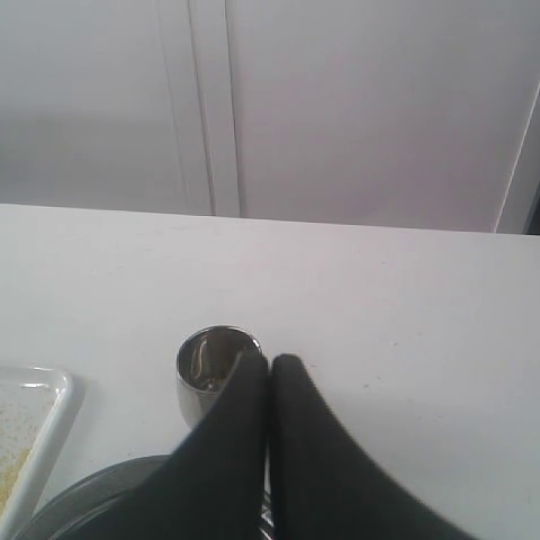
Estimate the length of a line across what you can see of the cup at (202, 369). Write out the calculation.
True span ≈ 7.3 cm
Endpoints: (179, 396), (239, 329)
Span in the image = sqrt((239 - 179)^2 + (396 - 329)^2) = 90 px
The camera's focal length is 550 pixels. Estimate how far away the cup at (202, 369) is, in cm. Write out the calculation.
Distance from the camera = focal length * true span / span in the image = 550 * 7.3 / 90 = 44.6 cm
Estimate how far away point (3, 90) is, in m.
1.18
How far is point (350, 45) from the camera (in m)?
0.99
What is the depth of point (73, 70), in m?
1.12
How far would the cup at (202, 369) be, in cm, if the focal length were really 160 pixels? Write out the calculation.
Distance from the camera = focal length * true span / span in the image = 160 * 7.3 / 90 = 13.0 cm
